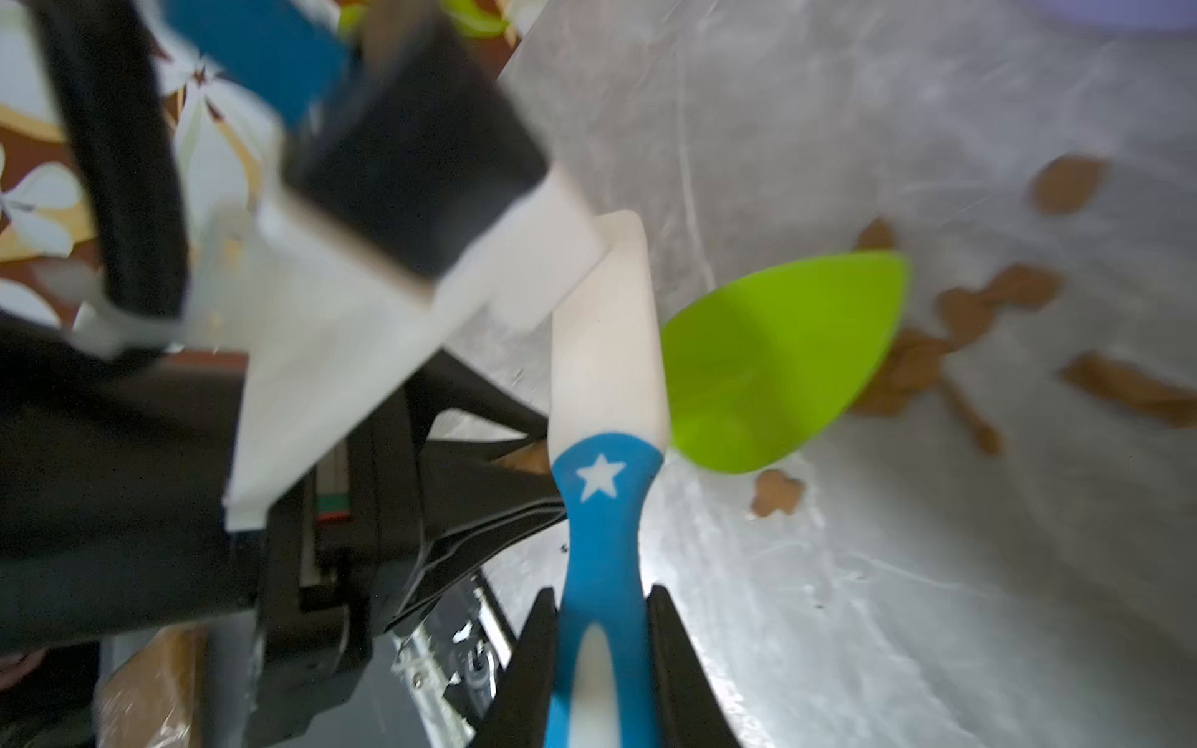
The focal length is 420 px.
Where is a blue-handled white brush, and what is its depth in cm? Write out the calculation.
Pixel: (608, 414)
Edges: (555, 479), (652, 480)
Span in pixels = √((652 − 555)² + (480 − 479)²) = 97 px
True span ≈ 2.4 cm
Distance = focal length × true span ÷ span in pixels = 420 × 2.4 ÷ 97 = 10.4 cm
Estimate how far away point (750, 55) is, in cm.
31.4
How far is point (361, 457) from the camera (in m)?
0.098
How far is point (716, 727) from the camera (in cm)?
6.1
